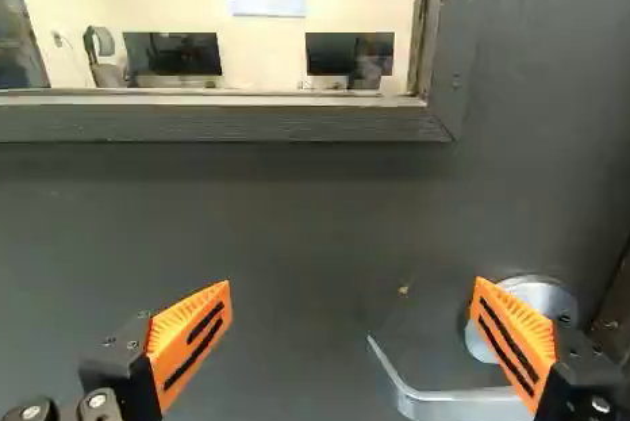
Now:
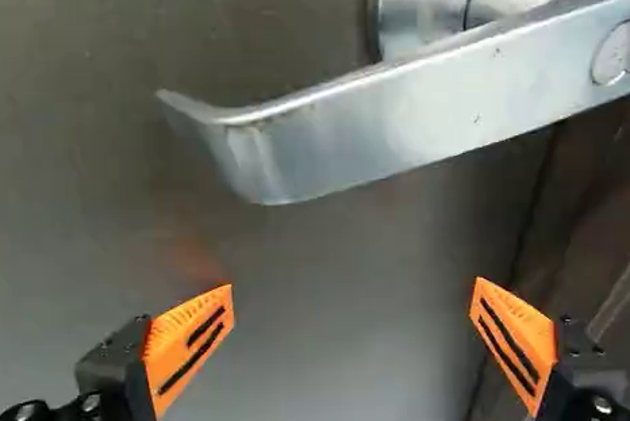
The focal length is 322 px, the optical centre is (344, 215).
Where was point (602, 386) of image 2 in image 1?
on the gripper
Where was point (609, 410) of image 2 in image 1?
on the gripper
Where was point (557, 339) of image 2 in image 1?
on the gripper
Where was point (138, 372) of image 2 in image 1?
on the gripper
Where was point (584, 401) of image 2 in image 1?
on the gripper
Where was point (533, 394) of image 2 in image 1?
on the gripper
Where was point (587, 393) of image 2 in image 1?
on the gripper
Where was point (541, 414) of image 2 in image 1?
on the gripper
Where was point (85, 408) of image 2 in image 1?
on the gripper
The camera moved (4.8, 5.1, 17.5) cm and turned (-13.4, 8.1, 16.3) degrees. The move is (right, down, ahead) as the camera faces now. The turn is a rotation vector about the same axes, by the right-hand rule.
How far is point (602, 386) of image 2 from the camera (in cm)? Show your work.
Same point in image 1: it moves with the camera, so can't triangulate
Estimated depth ≈ 11.4 cm
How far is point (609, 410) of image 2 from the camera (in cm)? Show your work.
Same point in image 1: it moves with the camera, so can't triangulate
Estimated depth ≈ 10.0 cm
